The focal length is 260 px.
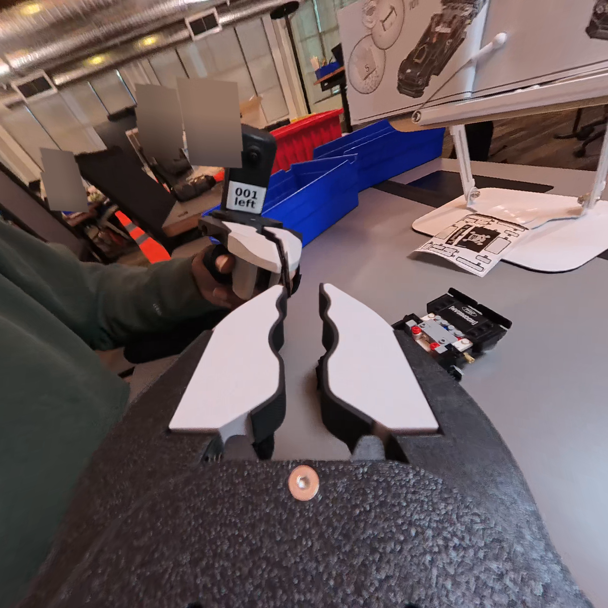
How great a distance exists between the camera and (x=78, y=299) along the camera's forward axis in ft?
1.154

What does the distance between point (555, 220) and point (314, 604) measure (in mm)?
459

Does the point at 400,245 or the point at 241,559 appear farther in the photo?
the point at 400,245

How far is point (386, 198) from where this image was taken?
56.1 cm

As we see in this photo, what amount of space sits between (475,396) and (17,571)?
0.341m

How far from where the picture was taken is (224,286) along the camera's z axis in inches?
10.65

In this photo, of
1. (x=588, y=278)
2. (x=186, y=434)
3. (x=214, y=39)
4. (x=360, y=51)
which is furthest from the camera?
(x=214, y=39)

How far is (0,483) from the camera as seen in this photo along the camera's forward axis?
0.182 meters

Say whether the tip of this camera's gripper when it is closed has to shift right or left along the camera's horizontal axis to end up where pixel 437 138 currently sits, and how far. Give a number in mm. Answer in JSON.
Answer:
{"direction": "right", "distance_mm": 329}

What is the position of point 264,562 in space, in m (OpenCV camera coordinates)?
(-0.006, 0.041, 0.040)

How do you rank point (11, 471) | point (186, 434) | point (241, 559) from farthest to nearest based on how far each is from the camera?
point (11, 471), point (186, 434), point (241, 559)

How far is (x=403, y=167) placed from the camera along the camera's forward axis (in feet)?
2.131

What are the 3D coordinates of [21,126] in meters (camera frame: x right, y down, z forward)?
(-5.080, -3.192, 4.580)

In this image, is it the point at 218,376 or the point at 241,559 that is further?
the point at 218,376

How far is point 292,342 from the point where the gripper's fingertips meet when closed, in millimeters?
177

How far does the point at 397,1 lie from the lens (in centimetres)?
28.9

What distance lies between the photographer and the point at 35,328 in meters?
0.273

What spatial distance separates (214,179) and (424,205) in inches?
31.88

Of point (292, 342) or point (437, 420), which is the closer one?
point (437, 420)

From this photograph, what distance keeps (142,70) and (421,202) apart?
274.23 inches

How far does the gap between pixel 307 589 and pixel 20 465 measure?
0.926 ft

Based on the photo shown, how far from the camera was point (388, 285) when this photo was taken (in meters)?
0.339

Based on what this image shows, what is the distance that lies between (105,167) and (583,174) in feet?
4.520

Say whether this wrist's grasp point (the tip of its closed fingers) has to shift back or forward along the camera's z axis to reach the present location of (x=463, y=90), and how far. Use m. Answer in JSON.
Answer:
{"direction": "forward", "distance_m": 0.127}

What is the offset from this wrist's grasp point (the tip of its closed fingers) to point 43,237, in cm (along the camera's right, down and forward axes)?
(-62.2, -15.1, 46.5)

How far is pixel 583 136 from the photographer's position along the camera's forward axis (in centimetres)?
207.1

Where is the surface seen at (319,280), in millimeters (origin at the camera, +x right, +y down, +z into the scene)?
(23, -37, 398)
